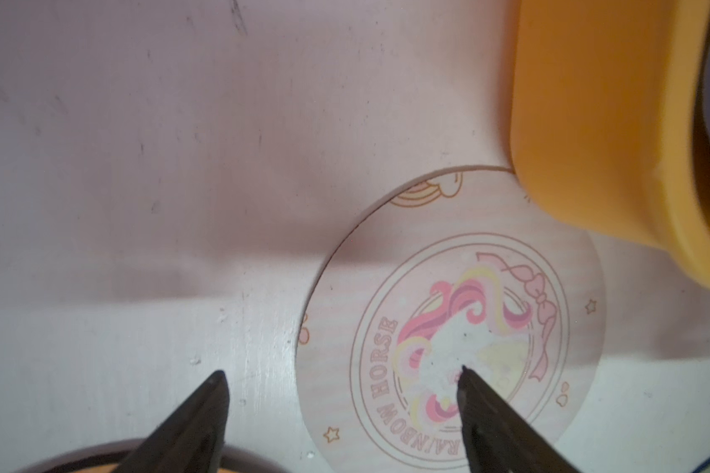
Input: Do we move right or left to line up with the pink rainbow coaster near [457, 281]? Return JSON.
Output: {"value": "right"}
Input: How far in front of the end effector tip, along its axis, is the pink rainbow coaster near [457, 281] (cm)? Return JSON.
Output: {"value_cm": 5.3}
